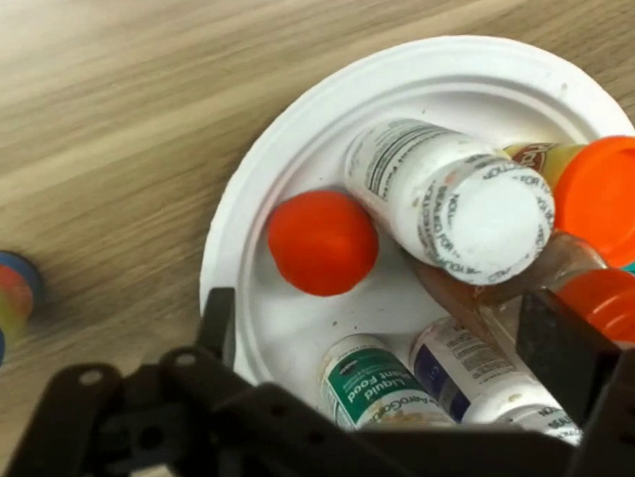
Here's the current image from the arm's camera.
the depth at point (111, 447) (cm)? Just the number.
10.3

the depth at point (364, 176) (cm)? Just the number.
20.8

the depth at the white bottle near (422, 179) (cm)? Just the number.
17.1

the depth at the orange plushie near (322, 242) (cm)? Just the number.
20.0

